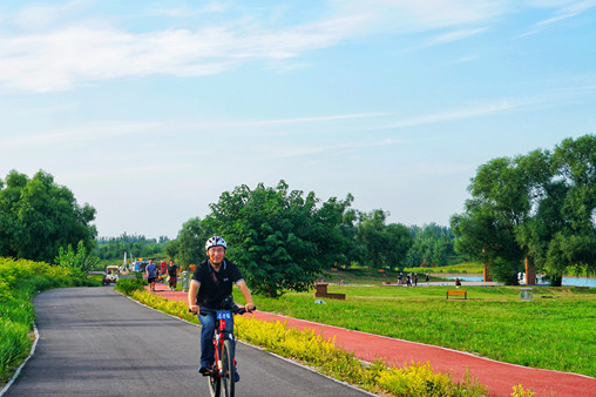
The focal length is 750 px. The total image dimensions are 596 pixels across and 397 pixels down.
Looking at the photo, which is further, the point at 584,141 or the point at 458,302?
the point at 584,141

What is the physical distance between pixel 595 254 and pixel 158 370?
5737cm

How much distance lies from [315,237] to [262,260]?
8.54 ft

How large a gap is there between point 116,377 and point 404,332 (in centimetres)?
934

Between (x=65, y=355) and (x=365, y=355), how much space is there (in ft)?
19.4

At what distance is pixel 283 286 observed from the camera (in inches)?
1212

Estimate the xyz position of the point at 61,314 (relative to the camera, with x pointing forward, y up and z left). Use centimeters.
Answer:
(2650, -412, 841)

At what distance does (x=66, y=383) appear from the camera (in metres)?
11.3

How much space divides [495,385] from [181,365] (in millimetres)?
5368

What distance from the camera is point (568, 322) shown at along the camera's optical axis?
25482 mm

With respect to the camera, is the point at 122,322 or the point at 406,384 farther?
the point at 122,322

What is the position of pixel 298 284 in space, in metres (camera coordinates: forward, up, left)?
(30.89, -3.47, 0.01)

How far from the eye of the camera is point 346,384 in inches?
449

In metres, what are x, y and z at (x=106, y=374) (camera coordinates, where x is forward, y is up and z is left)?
(12.35, -2.88, 3.15)

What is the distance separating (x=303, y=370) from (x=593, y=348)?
7.67 meters

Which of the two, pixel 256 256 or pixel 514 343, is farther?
pixel 256 256

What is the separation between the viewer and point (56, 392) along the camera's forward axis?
34.1 ft

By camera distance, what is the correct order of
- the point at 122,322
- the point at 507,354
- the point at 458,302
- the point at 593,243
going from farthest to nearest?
the point at 593,243 → the point at 458,302 → the point at 122,322 → the point at 507,354

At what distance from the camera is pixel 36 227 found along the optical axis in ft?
247

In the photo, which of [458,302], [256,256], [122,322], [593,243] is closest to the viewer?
[122,322]

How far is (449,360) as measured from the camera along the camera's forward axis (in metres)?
14.6

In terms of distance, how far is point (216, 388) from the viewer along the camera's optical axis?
9.96 m

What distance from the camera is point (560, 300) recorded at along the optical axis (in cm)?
4393
